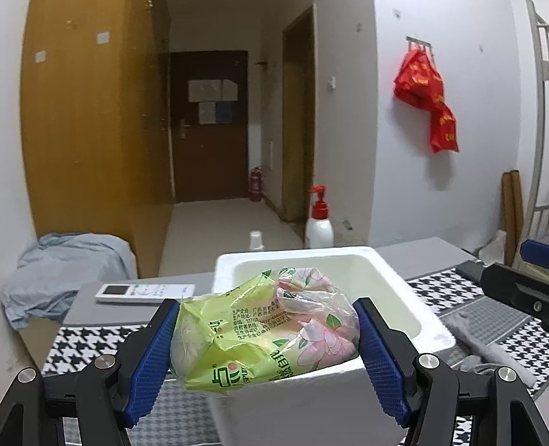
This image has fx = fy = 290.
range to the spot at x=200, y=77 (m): 3.422
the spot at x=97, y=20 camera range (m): 0.965
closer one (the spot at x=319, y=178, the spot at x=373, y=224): spot at x=373, y=224
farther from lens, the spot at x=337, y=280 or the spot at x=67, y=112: spot at x=67, y=112
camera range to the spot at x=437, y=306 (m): 0.464
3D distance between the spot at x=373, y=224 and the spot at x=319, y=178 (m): 0.736
